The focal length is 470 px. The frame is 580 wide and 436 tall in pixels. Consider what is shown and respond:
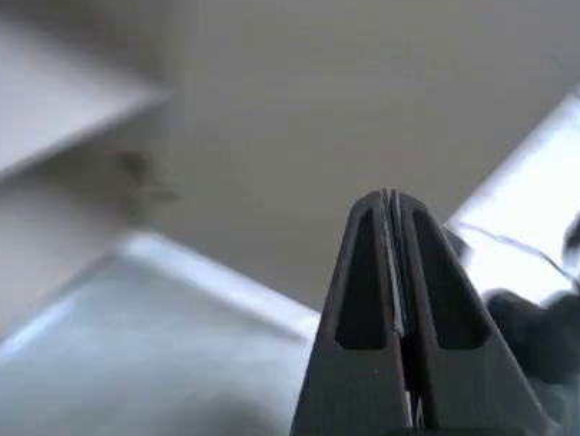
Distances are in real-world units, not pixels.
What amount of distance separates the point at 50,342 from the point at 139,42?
1.565ft

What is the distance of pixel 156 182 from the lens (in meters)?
0.706

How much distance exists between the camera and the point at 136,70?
0.596 m

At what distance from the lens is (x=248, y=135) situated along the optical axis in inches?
22.61

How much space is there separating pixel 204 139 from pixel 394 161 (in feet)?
0.804

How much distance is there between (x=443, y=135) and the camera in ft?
1.540

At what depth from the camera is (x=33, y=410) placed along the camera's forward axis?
2.315ft

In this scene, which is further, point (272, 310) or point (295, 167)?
point (272, 310)

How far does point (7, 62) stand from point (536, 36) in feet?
1.752

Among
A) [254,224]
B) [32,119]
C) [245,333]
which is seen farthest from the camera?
[245,333]

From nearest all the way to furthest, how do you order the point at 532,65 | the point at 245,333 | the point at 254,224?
the point at 532,65
the point at 254,224
the point at 245,333

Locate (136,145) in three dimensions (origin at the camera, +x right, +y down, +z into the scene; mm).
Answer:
(-208, -100, 682)

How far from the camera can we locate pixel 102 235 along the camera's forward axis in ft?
2.538

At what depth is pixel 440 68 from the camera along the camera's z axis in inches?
16.69

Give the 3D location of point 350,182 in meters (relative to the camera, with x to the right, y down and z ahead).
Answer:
(0.074, -0.043, 0.561)

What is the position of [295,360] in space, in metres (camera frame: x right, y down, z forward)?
(0.013, 0.281, 0.923)

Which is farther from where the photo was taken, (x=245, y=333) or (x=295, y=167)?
(x=245, y=333)

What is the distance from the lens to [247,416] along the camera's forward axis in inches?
32.48

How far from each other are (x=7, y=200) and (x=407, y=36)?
2.058ft

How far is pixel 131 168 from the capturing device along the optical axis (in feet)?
2.352

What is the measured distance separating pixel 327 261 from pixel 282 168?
16.8 cm

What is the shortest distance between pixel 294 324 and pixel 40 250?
471 millimetres

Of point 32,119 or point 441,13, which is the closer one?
point 441,13
